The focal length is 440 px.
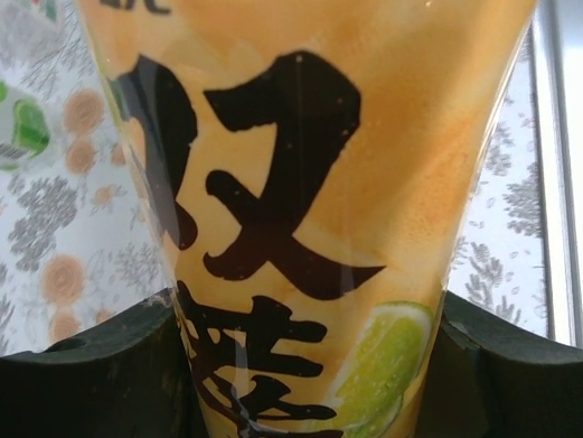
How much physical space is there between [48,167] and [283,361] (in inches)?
15.23

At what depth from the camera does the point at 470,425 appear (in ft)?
0.245

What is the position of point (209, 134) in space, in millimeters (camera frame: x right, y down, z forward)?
(-10, -11, 55)

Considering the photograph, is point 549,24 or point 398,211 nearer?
point 398,211

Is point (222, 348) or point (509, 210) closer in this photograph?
point (222, 348)

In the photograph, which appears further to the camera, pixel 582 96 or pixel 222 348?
pixel 582 96

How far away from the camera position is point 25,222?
39.0 centimetres

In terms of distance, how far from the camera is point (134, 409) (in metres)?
0.072

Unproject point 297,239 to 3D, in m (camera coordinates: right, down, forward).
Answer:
(0.001, 0.003, 0.062)

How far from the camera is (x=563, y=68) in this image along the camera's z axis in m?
0.312

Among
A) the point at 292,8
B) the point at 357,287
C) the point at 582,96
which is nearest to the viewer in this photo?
the point at 292,8

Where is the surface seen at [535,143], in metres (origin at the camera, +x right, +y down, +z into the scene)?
(0.178, -0.055, 0.310)

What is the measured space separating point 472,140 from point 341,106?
2.1 centimetres

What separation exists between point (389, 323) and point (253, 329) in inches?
0.90

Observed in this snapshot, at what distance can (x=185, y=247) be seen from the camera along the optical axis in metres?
0.068

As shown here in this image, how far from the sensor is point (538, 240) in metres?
0.303

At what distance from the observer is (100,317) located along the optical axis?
0.365m

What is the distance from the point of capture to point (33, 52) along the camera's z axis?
401 millimetres

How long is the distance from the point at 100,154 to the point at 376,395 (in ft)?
1.184

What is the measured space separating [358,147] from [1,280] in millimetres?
427

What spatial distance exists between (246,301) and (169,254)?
1.6 centimetres

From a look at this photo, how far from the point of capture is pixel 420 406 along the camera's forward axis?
0.325ft

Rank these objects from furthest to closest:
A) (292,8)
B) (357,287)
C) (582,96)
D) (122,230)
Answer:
(122,230)
(582,96)
(357,287)
(292,8)
